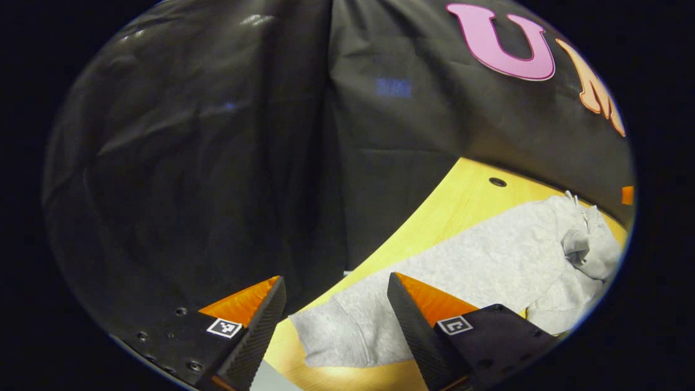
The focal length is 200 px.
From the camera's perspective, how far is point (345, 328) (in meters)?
0.154

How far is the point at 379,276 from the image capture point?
0.212 meters

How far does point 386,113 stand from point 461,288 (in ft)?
1.783

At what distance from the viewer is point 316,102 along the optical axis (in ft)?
1.555

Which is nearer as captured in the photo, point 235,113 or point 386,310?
point 386,310

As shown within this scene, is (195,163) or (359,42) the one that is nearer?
(195,163)

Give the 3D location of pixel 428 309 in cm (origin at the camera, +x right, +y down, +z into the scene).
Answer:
(4.7, 7.3, 9.0)

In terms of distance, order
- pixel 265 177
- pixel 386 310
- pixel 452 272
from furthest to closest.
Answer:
pixel 265 177 > pixel 452 272 > pixel 386 310

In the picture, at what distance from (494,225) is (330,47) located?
0.667 m

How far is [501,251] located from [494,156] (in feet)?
1.354

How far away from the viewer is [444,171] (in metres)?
0.588

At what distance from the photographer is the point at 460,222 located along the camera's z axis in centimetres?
30.6

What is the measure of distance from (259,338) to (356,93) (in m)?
0.644

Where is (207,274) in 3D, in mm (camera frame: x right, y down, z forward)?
(-282, 186, 304)

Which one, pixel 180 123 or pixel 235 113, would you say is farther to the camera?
pixel 235 113

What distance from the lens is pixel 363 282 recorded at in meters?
0.207

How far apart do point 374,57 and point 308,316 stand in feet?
2.250

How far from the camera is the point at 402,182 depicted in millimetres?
654

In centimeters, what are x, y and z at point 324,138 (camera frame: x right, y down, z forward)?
(-6.8, -19.8, 59.1)

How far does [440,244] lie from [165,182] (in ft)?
1.374

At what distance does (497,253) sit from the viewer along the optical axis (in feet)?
0.749

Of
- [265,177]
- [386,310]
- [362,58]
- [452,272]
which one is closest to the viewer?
[386,310]

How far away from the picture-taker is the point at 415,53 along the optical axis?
414 millimetres
